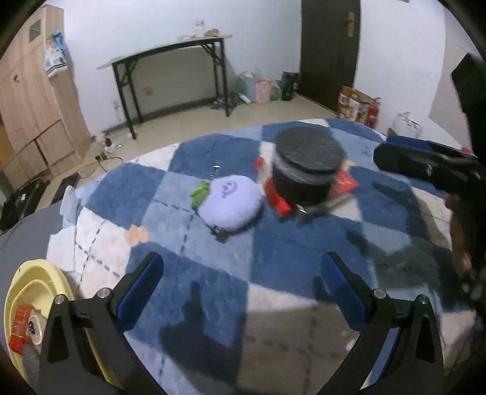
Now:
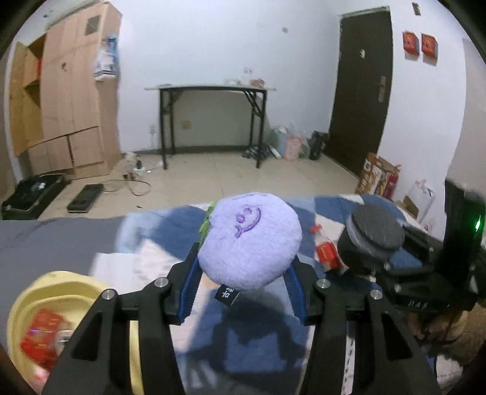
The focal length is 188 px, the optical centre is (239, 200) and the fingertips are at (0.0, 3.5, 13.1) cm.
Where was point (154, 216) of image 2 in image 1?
[92, 183]
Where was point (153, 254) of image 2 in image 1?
[88, 221]
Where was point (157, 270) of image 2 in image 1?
[93, 235]
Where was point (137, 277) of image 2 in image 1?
[77, 247]
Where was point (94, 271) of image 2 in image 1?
[49, 254]
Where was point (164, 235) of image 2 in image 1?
[97, 199]
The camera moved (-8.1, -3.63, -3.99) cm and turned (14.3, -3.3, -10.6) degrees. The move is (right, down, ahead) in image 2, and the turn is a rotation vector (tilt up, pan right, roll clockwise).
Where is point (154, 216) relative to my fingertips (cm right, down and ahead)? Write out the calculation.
Match in image 1: (92, 183)
Lens distortion: too large to triangulate
Depth by eye ≈ 30.2 cm
Right of the camera ≈ -14.8 cm
Down from the camera ≈ 2.8 cm
Offset = (right, down, depth) − fingertips = (-14.8, 2.8, 30.2) − (0.0, 3.5, 13.1) = (-14.8, -0.7, 17.1) cm
Between the fingers? no
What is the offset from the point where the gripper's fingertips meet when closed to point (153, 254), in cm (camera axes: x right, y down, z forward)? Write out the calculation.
Match in image 1: (88, 221)
Lens distortion: too large to triangulate
Depth by eye ≈ 23.9 cm
Right of the camera ≈ -12.3 cm
Down from the camera ≈ 7.7 cm
Offset = (right, down, depth) − fingertips = (-12.3, 7.7, 23.9) − (0.0, 3.5, 13.1) = (-12.3, 4.2, 10.8) cm
Between the fingers? no
